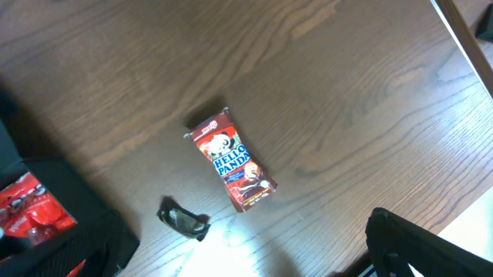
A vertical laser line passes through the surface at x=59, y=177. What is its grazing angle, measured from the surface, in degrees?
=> 1°
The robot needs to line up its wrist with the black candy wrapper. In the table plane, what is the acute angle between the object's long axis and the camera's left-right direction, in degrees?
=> 29°
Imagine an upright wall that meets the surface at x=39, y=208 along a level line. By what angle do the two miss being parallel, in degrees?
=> 71°
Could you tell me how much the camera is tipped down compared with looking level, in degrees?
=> 81°
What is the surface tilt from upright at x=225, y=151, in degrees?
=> 72°
